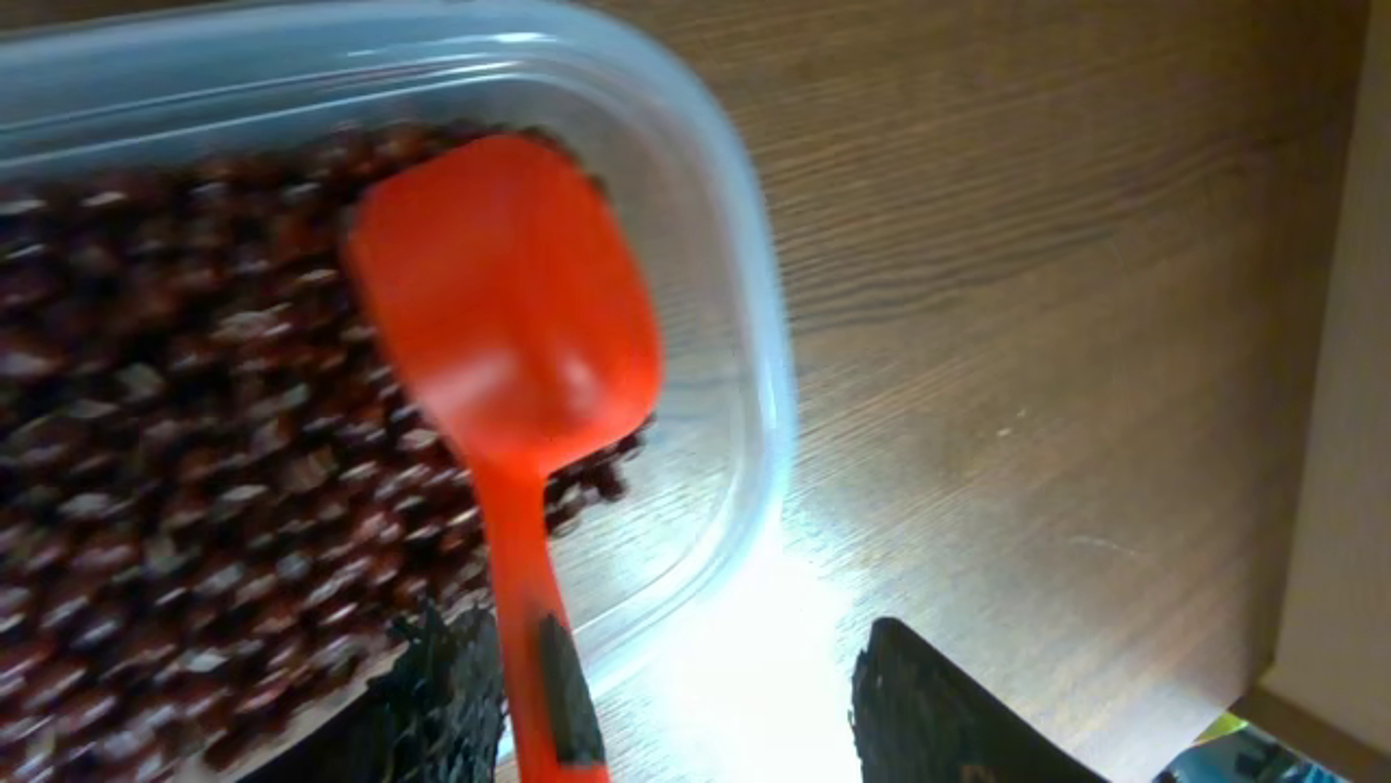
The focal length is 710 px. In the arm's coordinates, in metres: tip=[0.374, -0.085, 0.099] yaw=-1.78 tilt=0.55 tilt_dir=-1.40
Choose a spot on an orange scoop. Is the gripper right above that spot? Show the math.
Orange scoop: pixel (500, 281)
Spot straight below the gripper: (536, 488)
Offset right in the picture ≈ -0.015 m
Offset up in the picture ≈ 0.047 m
Picture right, in the arm's axes = (cos(yaw), sin(yaw)) = (cos(-1.78), sin(-1.78)) = (-0.208, -0.978)
Picture up, in the arm's axes = (-sin(yaw), cos(yaw)) = (0.978, -0.208)
Move = offset right × picture right + offset up × picture up = -0.015 × (-0.208, -0.978) + 0.047 × (0.978, -0.208) = (0.049, 0.005) m
Target = tip + move = (0.374, -0.085) + (0.049, 0.005) = (0.423, -0.080) m
Length of the move = √(0.049² + 0.005²) = 0.049 m
Lined up (within 0.02 m)? 0.049 ≥ 0.02, so no
